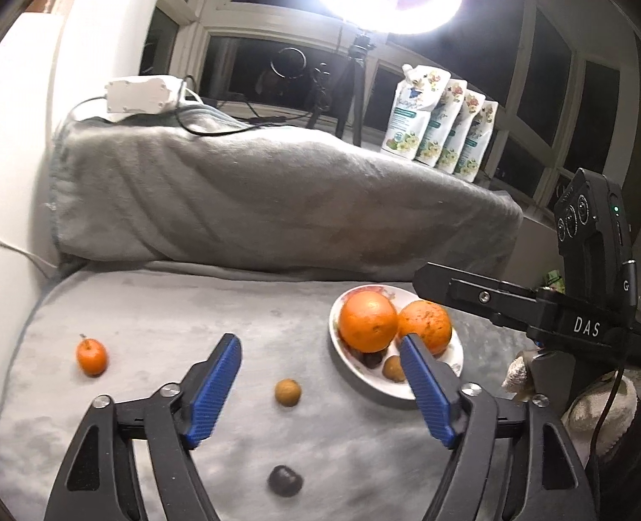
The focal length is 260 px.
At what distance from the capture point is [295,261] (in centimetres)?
36.7

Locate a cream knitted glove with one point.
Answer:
[598,404]

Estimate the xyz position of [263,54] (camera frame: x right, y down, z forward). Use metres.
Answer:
(-0.228, -0.823, 0.783)

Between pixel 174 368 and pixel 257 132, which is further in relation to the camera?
pixel 257 132

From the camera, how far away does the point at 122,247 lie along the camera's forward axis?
0.934 feet

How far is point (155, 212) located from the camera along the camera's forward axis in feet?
0.917

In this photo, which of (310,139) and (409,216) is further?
(409,216)

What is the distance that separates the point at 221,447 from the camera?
0.555 feet

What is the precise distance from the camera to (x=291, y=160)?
0.933 ft

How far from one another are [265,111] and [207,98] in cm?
25.5

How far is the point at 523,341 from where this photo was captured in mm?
366

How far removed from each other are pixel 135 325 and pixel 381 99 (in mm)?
1175

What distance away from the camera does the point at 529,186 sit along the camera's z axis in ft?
4.634

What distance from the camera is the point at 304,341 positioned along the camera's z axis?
0.960ft

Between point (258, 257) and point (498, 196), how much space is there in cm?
47.4

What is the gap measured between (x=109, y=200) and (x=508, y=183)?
75.64 inches

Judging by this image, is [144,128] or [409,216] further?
[409,216]

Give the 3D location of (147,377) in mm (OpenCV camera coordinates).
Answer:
(-172, 115, 199)
